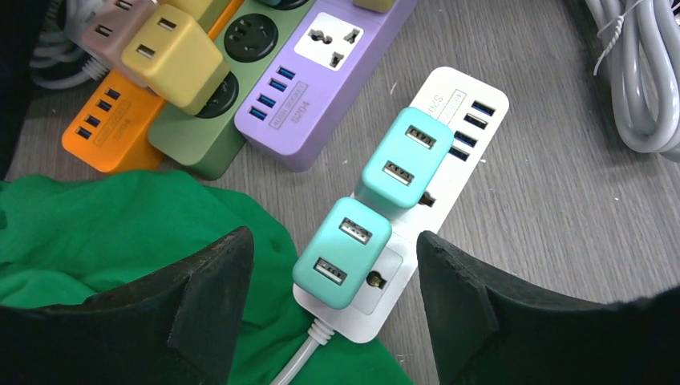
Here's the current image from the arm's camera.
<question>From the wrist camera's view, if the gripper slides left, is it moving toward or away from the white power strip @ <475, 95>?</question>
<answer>Away from</answer>
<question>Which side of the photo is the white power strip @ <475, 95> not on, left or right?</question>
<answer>Left</answer>
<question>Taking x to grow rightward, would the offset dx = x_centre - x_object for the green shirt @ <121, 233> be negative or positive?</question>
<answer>Positive</answer>
